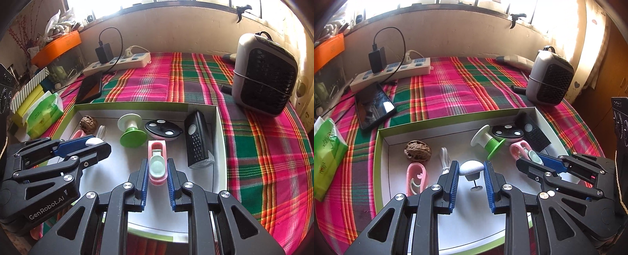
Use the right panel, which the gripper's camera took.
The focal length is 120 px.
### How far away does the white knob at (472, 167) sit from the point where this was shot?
10.7cm

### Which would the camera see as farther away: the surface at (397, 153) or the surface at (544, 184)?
The surface at (397, 153)

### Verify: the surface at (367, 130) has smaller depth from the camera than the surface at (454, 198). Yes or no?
No

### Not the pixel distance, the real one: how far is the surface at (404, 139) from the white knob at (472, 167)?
9.9cm

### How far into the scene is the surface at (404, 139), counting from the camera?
14.3cm

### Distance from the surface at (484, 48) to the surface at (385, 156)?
50.2cm

